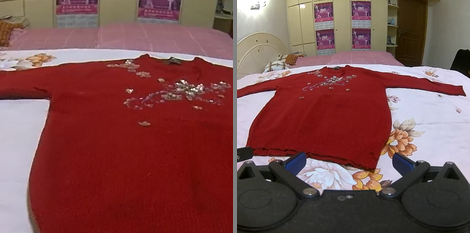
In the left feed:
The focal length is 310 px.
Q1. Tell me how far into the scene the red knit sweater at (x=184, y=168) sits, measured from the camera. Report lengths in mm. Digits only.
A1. 362

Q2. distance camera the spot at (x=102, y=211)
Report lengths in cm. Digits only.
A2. 29.4

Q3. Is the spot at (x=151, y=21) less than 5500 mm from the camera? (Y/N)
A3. Y

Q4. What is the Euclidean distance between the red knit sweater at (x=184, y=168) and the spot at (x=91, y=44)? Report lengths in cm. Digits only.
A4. 167.3

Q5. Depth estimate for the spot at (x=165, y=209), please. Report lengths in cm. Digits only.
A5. 29.9

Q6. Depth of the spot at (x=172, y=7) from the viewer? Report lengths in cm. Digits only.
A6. 279.1

